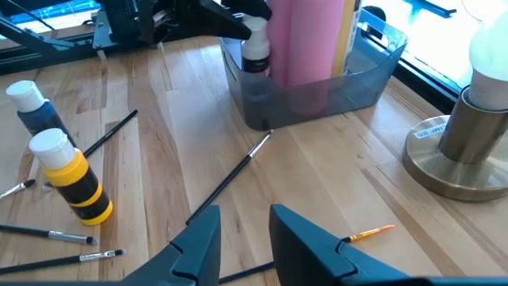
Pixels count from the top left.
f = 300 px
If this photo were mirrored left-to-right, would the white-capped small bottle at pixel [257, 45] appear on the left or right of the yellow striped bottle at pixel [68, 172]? Left
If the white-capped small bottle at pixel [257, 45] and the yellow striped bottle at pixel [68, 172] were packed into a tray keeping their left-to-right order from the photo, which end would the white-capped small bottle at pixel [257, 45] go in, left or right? Right
